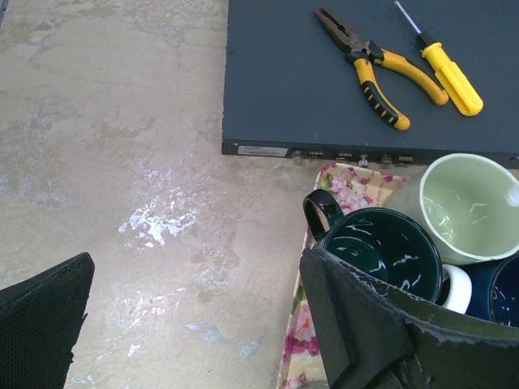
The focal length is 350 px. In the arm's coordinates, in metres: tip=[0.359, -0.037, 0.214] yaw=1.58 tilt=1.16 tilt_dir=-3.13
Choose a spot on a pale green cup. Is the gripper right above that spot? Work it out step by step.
Pale green cup: at (462, 198)
Spot straight below the gripper: (210, 290)
Gap right in the image ~ 0.231 m
Gap up in the image ~ 0.078 m
Image right, in the arm's axes = (cos(yaw), sin(yaw)) = (cos(1.58), sin(1.58)) = (-0.009, 1.000)
Image up, in the arm's axes = (-sin(yaw), cos(yaw)) = (-1.000, -0.009)
Move = gap right * image right + gap up * image up = 0.231 * (-0.009, 1.000) + 0.078 * (-1.000, -0.009) = (-0.080, 0.230) m
New position = tip + move = (0.359, -0.037) + (-0.080, 0.230) = (0.279, 0.193) m
Distance to move = sqrt((-0.080)**2 + 0.230**2) = 0.244 m
Lined up (within 0.02 m)? 0.244 >= 0.02, so no
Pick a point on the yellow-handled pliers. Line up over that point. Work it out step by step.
Yellow-handled pliers: at (365, 54)
Spot straight below the gripper: (210, 290)
Gap right in the image ~ 0.155 m
Gap up in the image ~ 0.227 m
Image right, in the arm's axes = (cos(yaw), sin(yaw)) = (cos(1.58), sin(1.58)) = (-0.009, 1.000)
Image up, in the arm's axes = (-sin(yaw), cos(yaw)) = (-1.000, -0.009)
Move = gap right * image right + gap up * image up = 0.155 * (-0.009, 1.000) + 0.227 * (-1.000, -0.009) = (-0.228, 0.153) m
New position = tip + move = (0.359, -0.037) + (-0.228, 0.153) = (0.131, 0.116) m
Distance to move = sqrt((-0.228)**2 + 0.153**2) = 0.275 m
Already lined up (within 0.02 m)? 0.275 >= 0.02, so no
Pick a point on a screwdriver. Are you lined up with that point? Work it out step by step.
Screwdriver: at (462, 93)
Spot straight below the gripper: (210, 290)
Gap right in the image ~ 0.243 m
Gap up in the image ~ 0.180 m
Image right, in the arm's axes = (cos(yaw), sin(yaw)) = (cos(1.58), sin(1.58)) = (-0.009, 1.000)
Image up, in the arm's axes = (-sin(yaw), cos(yaw)) = (-1.000, -0.009)
Move = gap right * image right + gap up * image up = 0.243 * (-0.009, 1.000) + 0.180 * (-1.000, -0.009) = (-0.182, 0.241) m
New position = tip + move = (0.359, -0.037) + (-0.182, 0.241) = (0.177, 0.204) m
Distance to move = sqrt((-0.182)**2 + 0.241**2) = 0.302 m
Lined up (within 0.02 m)? 0.302 >= 0.02, so no
